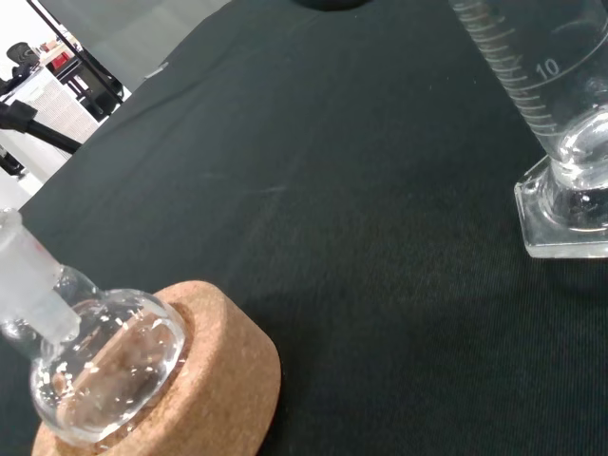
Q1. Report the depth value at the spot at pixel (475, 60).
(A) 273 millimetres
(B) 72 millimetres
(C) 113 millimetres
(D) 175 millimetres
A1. A

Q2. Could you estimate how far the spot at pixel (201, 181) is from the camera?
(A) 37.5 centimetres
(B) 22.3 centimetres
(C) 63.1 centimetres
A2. A

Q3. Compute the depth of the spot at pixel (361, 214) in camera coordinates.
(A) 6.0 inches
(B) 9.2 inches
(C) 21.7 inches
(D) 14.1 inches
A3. B

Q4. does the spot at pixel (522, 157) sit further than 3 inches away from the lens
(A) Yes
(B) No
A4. A

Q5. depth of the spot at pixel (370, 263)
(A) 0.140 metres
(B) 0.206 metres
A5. B

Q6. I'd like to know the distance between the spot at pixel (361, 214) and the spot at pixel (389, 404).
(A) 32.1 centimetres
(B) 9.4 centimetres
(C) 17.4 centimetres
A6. B

